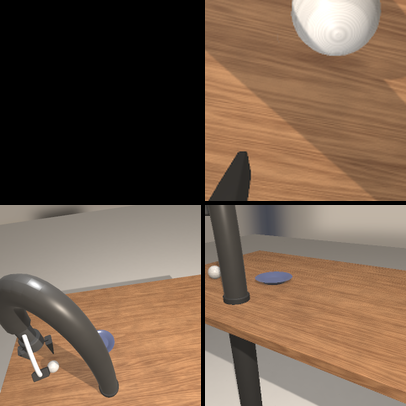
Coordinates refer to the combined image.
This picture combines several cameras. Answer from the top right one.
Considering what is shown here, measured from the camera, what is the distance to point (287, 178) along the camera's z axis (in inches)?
16.25

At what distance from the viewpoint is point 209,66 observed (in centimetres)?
32.0

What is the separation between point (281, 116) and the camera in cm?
35.5

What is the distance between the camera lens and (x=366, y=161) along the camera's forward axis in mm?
396

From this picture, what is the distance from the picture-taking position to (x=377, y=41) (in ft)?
0.99

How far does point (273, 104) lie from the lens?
34.7 centimetres

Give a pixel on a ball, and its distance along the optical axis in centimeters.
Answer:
(335,10), 22.7 centimeters
